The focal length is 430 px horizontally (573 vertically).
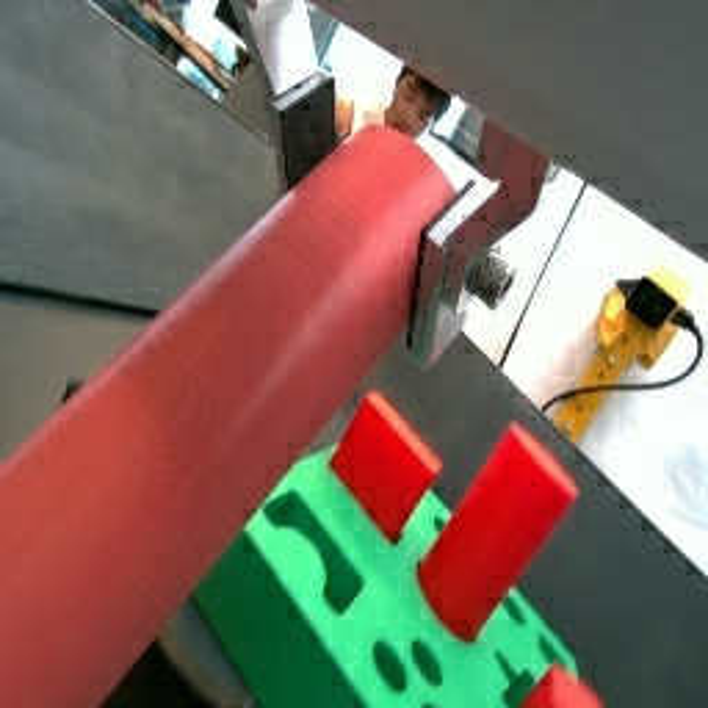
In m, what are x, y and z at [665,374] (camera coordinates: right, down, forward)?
(0.396, 0.020, 0.529)

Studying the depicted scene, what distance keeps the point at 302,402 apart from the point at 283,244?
0.029m

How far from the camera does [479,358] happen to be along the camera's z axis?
1.771ft

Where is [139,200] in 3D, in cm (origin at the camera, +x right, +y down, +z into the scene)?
(-19.5, -10.8, 40.5)

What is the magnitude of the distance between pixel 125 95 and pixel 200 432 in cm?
41.2

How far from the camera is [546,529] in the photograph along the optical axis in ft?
0.851

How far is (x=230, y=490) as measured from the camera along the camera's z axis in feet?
0.308

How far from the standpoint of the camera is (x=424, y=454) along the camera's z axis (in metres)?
0.300

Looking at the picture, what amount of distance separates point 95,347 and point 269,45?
27.4cm

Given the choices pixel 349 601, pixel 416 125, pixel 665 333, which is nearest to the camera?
pixel 349 601

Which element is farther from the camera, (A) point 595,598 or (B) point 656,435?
(B) point 656,435

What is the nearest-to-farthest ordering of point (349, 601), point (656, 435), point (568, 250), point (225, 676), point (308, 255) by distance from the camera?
point (308, 255) → point (225, 676) → point (349, 601) → point (656, 435) → point (568, 250)

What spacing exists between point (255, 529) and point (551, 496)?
17.0cm

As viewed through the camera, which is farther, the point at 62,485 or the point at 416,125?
the point at 416,125

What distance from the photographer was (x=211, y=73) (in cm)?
265.3

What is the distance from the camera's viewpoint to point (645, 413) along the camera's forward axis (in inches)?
21.30

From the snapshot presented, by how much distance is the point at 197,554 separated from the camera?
93mm

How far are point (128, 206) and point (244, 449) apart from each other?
366 mm

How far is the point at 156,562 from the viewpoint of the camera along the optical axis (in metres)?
0.086

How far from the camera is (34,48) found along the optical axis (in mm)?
336

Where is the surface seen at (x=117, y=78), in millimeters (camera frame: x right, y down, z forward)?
(-213, -192, 398)

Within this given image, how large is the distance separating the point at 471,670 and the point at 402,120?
134.5 cm

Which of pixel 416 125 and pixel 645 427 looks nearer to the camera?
pixel 645 427
